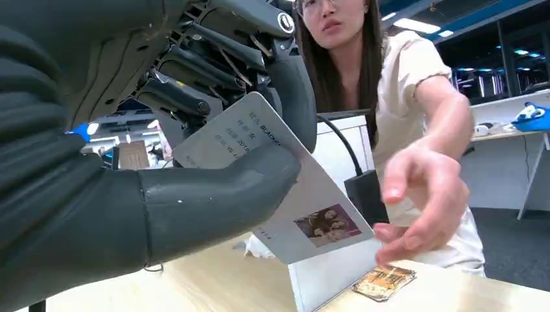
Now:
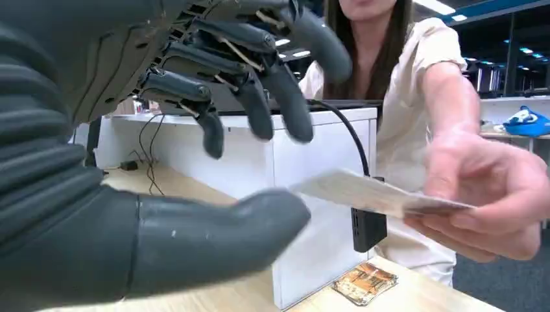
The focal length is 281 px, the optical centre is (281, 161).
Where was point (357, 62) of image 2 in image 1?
[341, 83]
